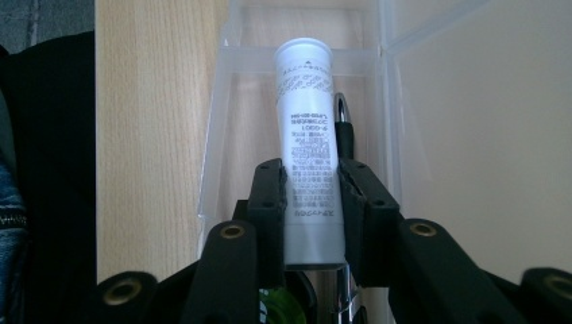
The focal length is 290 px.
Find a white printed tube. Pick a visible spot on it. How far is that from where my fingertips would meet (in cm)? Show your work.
Where the fingertips would meet: pixel (308, 179), depth: about 11.2 cm
White printed tube: pixel (315, 246), depth: about 8.6 cm
Ahead = object depth - fingertip depth = 8.6 - 11.2 = -2.6 cm
Right of the fingertips: about 0.0 cm
Down from the fingertips: about 1.8 cm
Distance = sqrt(ahead^2 + right^2 + down^2) = sqrt((-2.6)^2 + 0.0^2 + 1.8^2) = 3.2 cm
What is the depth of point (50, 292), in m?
0.195
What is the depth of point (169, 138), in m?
0.142
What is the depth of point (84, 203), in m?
0.222
